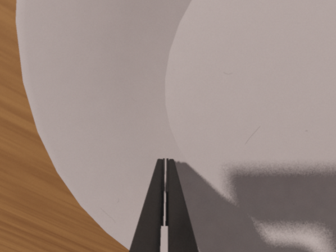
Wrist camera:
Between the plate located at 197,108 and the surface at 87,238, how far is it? Approx. 116 mm
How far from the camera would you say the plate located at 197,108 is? Approx. 101 mm
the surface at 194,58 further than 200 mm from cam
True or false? False
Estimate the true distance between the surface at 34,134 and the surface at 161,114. Approx. 67 mm
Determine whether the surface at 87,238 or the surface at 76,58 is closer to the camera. The surface at 76,58
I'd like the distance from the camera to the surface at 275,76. Approx. 93 mm
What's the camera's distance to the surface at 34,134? Approx. 118 mm
